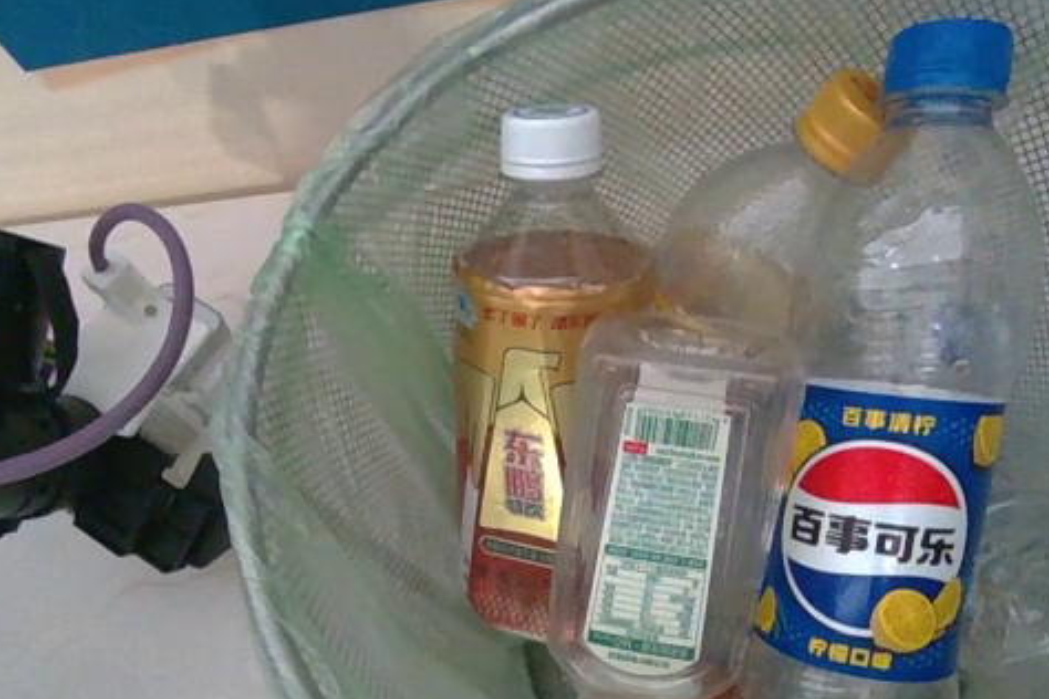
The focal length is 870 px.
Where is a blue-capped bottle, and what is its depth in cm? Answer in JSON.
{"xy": [917, 321], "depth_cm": 23.1}
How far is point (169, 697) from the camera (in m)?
0.499
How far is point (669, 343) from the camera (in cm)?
24.9
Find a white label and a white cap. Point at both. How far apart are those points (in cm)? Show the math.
White label: pixel (645, 616), depth: about 23.4 cm
White cap: pixel (547, 140), depth: about 25.1 cm
Difference in the image plane: about 13.7 cm
Depth difference = 25.1 - 23.4 = 1.7 cm
Distance = sqrt(difference in the image plane^2 + depth difference^2) = sqrt(13.7^2 + 1.7^2) = 13.8 cm
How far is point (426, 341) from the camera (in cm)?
28.9
